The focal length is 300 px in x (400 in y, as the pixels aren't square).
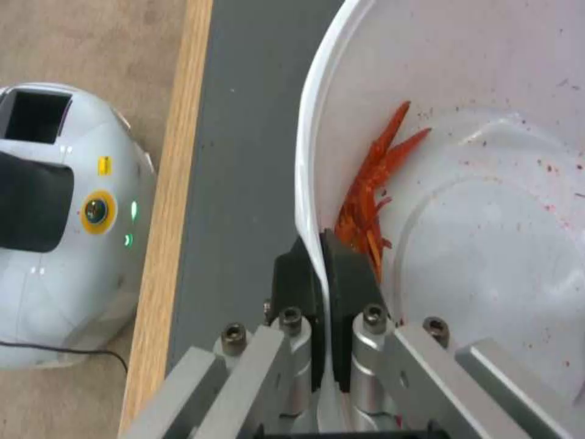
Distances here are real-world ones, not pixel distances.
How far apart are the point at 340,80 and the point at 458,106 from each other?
83 mm

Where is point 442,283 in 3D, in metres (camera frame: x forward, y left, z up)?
(0.170, -0.086, -0.027)

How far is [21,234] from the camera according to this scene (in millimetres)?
664

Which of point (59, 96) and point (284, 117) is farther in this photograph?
point (59, 96)

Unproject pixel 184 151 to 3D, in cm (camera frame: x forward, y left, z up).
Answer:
(20.4, 7.6, 3.6)

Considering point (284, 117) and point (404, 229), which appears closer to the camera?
point (404, 229)

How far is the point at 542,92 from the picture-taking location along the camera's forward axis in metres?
0.162

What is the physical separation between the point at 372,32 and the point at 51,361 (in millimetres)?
944

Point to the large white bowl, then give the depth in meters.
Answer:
[487,183], 0.175 meters

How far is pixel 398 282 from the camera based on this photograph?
0.562ft

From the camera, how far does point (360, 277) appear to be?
106 mm

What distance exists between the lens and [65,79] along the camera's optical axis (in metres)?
1.079

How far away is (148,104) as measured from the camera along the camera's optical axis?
1053 mm

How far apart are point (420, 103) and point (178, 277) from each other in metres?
0.167

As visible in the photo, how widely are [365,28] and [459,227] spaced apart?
0.335 feet

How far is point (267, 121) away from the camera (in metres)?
0.207

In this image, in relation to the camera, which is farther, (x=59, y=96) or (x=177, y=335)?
(x=59, y=96)

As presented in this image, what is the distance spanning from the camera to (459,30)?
0.153 meters
